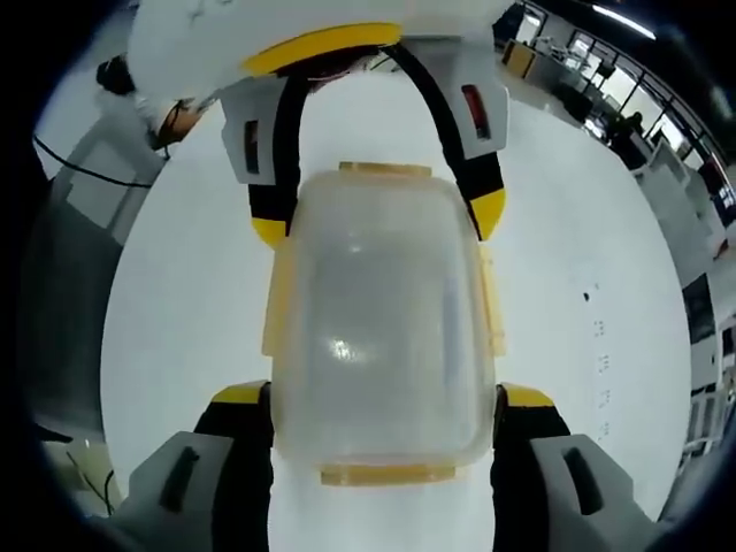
Has the spot at pixel 528,127 got more than 68 cm of space between it and the camera? No
camera distance: the spot at pixel 217,365 less than the spot at pixel 197,158? Yes
Tell me whether the spot at pixel 236,106 is closer to the camera than the spot at pixel 567,338. Yes
